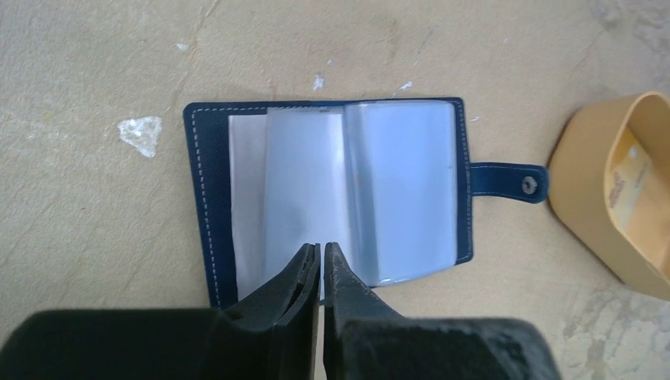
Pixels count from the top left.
With the gripper as reference, the card holder near x=350, y=173 sits to the right.
In camera coordinates, the card holder near x=350, y=173 has a depth of 176 mm.
